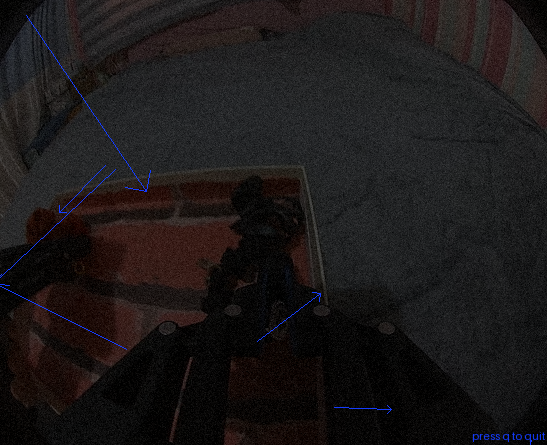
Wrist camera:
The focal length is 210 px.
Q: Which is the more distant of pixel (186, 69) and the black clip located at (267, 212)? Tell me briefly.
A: Pixel (186, 69) is deeper.
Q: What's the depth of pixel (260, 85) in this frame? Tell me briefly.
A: Roughly 14.8 in from the viewpoint.
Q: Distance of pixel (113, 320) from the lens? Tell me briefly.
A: Roughly 4.7 in from the viewpoint.
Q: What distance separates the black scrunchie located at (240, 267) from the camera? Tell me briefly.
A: Looks like 4.9 in.
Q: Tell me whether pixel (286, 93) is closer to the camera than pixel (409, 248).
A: Nope
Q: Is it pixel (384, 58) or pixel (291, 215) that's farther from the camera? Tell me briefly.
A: Farther: pixel (384, 58)
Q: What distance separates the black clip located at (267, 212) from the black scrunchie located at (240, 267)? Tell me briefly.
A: I get 1.5 in.
